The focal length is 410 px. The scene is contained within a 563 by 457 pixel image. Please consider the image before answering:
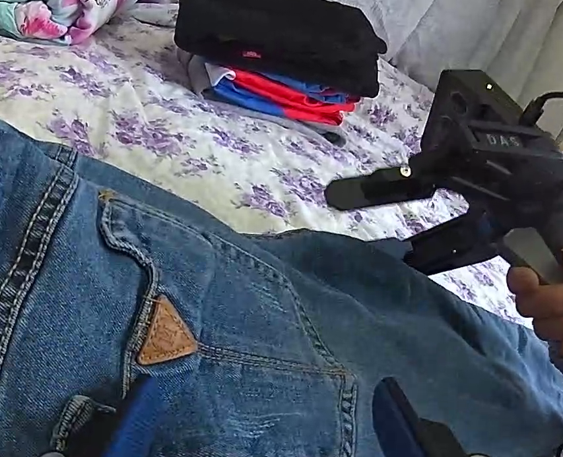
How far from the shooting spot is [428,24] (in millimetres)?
850

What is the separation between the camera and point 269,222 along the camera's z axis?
29.6 centimetres

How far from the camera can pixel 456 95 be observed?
0.246 metres

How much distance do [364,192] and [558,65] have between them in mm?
1203

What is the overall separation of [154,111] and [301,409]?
0.312 metres

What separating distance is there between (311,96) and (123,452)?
521mm

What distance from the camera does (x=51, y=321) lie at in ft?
0.307

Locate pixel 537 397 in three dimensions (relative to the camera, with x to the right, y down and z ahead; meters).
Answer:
(0.214, 0.130, 0.264)

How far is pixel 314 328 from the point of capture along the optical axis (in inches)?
7.50

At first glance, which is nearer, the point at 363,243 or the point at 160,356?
the point at 160,356

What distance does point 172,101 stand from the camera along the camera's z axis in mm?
419

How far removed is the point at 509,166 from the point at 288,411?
0.152 metres

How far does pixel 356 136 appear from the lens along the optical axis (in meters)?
0.736

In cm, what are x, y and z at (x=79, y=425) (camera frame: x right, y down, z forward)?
(-5.1, 4.8, 8.4)

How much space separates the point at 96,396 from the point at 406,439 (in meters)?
0.080

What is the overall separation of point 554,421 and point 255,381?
0.279 metres

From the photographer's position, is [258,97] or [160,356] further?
[258,97]

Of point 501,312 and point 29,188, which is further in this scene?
point 501,312

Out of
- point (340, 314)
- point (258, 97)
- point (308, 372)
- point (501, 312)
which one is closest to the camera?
point (308, 372)

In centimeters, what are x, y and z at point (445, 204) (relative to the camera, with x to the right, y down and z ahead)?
(29.6, -5.0, 69.6)

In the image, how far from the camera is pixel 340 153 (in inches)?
21.72

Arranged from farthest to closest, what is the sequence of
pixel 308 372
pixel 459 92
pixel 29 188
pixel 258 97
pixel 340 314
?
pixel 258 97, pixel 459 92, pixel 340 314, pixel 308 372, pixel 29 188

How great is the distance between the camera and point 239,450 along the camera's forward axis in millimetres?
107
